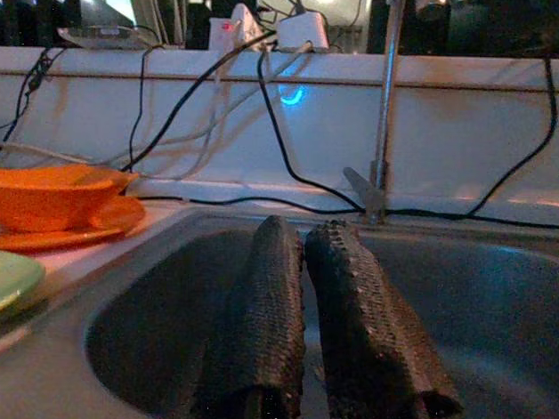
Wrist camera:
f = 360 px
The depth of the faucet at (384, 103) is 47.8 cm.
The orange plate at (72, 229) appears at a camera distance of 40.1 cm.
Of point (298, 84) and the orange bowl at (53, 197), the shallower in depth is the orange bowl at (53, 197).
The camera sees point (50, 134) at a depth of 58.1 cm.
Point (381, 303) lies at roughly 6.5 cm from the camera.
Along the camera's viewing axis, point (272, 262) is 7.2 cm out.
